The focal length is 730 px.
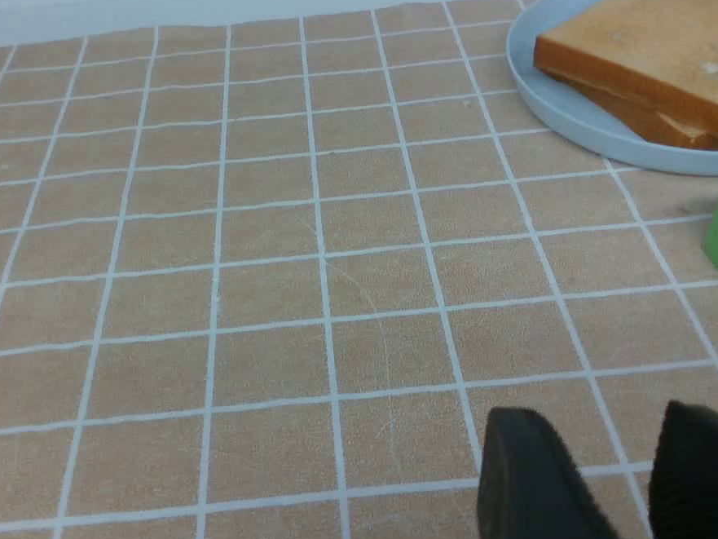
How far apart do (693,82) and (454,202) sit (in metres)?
0.12

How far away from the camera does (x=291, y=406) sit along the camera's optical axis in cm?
27.7

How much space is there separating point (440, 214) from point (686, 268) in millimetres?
107

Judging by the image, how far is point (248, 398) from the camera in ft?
0.92

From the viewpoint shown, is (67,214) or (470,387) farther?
(67,214)

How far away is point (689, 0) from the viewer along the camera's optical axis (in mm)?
413

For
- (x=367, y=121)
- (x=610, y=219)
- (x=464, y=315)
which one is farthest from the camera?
(x=367, y=121)

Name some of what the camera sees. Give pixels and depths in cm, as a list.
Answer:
- toast (682, 50): 38.2 cm

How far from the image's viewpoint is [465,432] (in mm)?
267

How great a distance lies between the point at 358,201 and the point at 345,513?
16.4cm

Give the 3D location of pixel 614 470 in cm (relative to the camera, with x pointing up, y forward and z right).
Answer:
(-6.8, 25.5, 8.6)

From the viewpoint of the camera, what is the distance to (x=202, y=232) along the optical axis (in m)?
0.35

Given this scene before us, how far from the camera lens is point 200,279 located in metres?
0.33

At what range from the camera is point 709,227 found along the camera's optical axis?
34.0 centimetres

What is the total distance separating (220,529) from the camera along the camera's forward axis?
243 millimetres

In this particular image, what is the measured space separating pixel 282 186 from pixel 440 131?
0.09 m

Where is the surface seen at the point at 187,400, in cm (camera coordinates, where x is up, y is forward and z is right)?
(-5.1, 28.1, -6.6)

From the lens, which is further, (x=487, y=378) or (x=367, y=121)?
(x=367, y=121)
